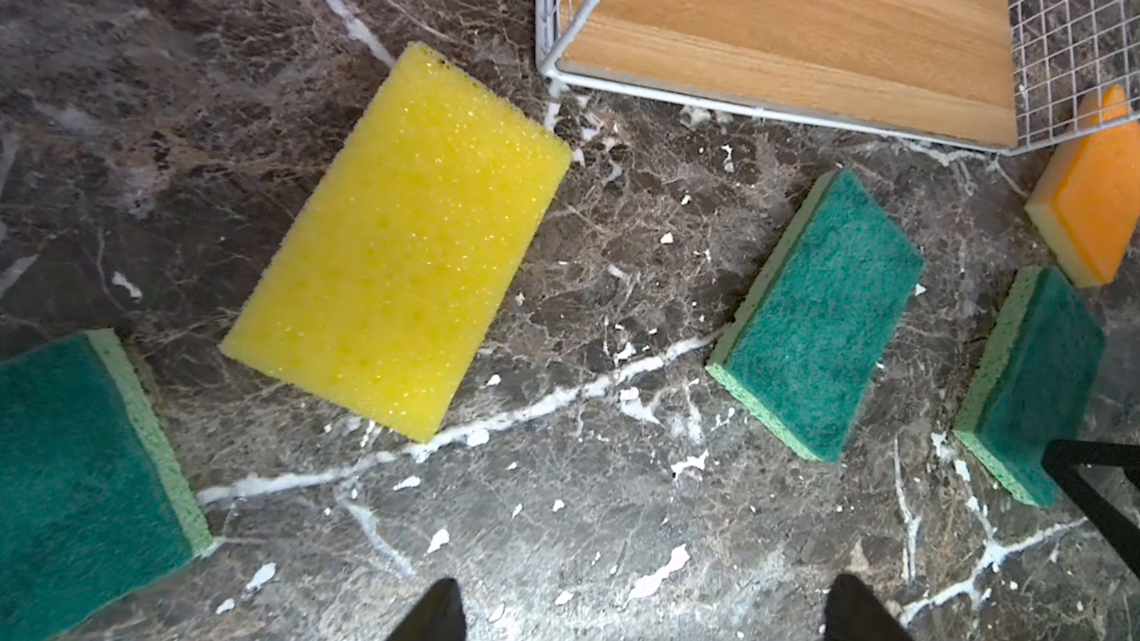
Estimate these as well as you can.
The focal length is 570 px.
Which vertical line of a 3x3 composition grid lies closer to the green sponge at (805, 338): right or left? right
If the green sponge at (805, 338) tows the yellow sponge at (378, 296) behind it, which way is the pair heading in the image, left or right? right
